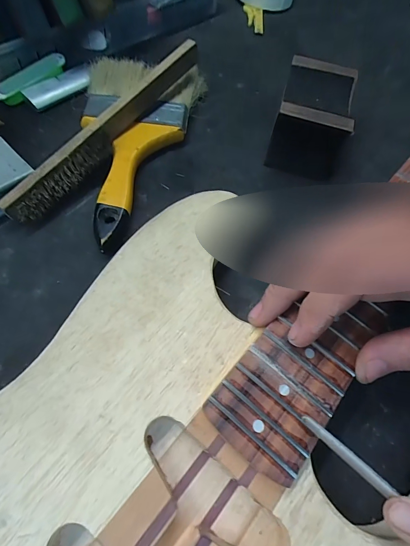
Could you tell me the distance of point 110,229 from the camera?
250mm

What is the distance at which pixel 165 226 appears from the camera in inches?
9.08

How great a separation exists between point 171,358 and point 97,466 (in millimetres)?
63

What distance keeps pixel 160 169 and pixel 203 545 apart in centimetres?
27.4

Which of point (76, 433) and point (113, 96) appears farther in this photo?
point (113, 96)

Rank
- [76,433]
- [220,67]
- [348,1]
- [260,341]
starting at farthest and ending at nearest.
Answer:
1. [348,1]
2. [220,67]
3. [260,341]
4. [76,433]

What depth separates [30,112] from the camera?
0.325 metres

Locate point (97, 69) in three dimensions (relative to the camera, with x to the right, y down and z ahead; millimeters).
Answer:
(-110, -209, 331)

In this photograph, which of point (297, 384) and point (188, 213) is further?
point (188, 213)

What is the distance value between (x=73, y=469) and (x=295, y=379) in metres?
0.123

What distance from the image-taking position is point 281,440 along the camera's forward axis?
16.7cm

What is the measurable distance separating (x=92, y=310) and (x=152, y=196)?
13.1 cm

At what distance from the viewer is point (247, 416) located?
171mm

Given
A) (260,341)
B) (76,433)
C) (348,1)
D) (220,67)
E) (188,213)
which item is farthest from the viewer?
(348,1)

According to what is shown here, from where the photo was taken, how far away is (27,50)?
1.032 ft

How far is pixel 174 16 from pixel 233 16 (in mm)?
109

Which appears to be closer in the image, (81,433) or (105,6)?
(81,433)

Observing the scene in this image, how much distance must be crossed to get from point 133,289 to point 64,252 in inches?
3.38

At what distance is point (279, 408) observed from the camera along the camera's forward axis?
0.569 ft

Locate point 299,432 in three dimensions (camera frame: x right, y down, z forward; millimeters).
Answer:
(49, 84, 169)

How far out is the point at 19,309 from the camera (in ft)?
0.755

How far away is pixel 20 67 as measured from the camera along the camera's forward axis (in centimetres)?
32.3

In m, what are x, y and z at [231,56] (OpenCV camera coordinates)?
(0.033, -0.271, 0.404)
